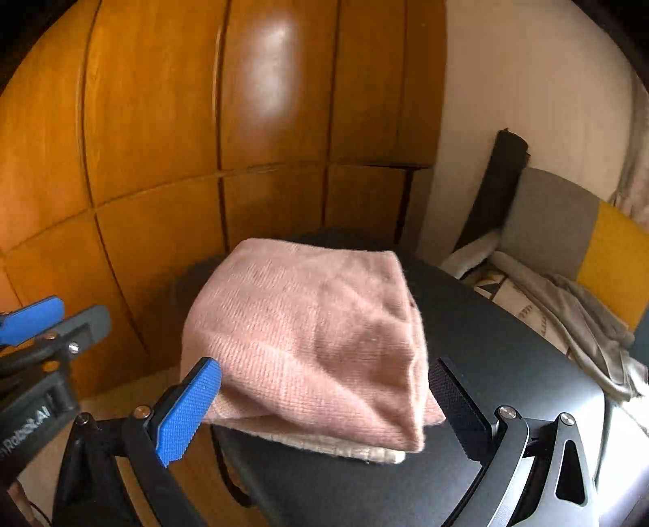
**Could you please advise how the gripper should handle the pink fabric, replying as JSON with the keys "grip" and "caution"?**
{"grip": "Pinch a folded edge gently but firmly and lift slowly", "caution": "Support the layers so the fabric does not unfold or snag"}

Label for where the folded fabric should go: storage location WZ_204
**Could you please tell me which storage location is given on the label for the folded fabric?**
The storage location given for the folded fabric is WZ_204.

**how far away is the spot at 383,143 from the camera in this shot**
Maybe 930 millimetres.

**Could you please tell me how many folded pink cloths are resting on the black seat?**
There is one folded pink cloth on the black seat.

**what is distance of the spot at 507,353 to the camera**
Approximately 387 millimetres.

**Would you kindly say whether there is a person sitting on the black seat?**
No, nobody is sitting on the black seat.

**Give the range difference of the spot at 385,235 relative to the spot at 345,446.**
The spot at 385,235 sits 981 millimetres further back.

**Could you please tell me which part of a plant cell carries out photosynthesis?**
The chloroplast

